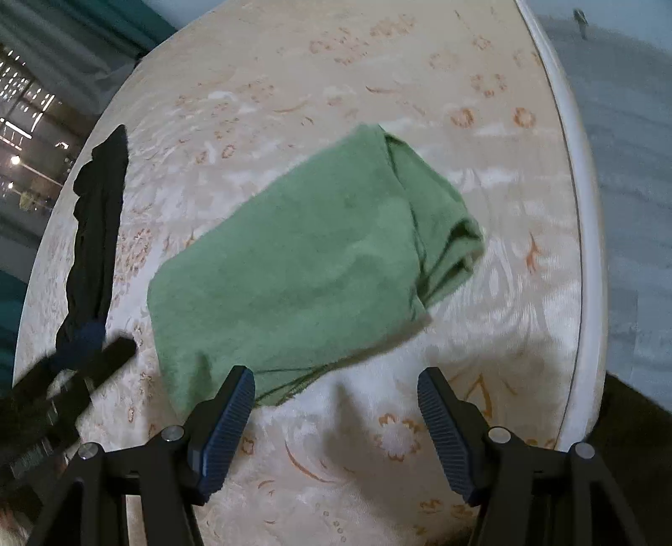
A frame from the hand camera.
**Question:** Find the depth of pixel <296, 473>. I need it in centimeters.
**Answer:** 19.5 centimeters

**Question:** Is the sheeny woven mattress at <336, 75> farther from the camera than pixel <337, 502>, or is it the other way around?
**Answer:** the sheeny woven mattress at <336, 75>

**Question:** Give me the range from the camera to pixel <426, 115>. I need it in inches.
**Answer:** 9.0 inches

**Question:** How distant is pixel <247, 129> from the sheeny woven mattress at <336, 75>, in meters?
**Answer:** 0.121 meters

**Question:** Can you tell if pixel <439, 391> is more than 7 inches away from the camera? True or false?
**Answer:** false

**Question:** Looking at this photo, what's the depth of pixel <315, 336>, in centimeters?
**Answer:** 18.9 centimeters

